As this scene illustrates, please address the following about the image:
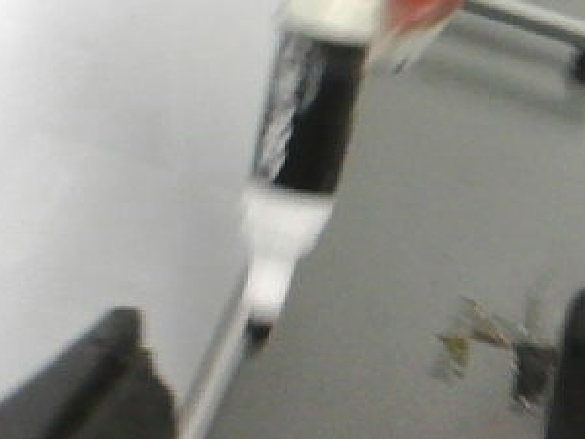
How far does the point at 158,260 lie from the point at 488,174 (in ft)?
2.851

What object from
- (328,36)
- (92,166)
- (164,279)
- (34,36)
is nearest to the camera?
(328,36)

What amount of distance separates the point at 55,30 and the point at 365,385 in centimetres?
80.2

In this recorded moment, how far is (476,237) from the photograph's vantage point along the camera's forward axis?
3.852ft

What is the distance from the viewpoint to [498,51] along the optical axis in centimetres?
126.7

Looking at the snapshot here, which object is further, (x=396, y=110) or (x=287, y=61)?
(x=396, y=110)

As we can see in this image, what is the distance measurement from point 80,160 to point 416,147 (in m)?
0.900

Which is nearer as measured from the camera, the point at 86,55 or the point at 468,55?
the point at 86,55

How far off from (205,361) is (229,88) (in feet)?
0.385

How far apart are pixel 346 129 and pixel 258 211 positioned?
0.019 meters

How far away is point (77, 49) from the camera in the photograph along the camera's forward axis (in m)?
0.354

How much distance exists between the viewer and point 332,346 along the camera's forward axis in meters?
1.113

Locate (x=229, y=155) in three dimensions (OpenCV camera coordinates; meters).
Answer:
(-0.027, -0.028, 0.411)

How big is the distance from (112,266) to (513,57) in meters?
0.986

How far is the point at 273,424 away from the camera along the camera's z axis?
3.523 ft

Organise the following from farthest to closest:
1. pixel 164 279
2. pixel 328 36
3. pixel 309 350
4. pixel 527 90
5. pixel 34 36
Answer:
1. pixel 527 90
2. pixel 309 350
3. pixel 164 279
4. pixel 34 36
5. pixel 328 36

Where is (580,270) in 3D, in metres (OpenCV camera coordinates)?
(0.350, 0.062, 1.148)

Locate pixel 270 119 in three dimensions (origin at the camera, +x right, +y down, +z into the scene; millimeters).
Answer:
(-3, -15, 146)

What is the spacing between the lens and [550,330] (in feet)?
3.670

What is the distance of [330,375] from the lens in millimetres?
1097

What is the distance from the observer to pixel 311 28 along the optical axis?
0.138 metres

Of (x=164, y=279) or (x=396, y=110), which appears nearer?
(x=164, y=279)

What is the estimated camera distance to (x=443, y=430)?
1.057 meters
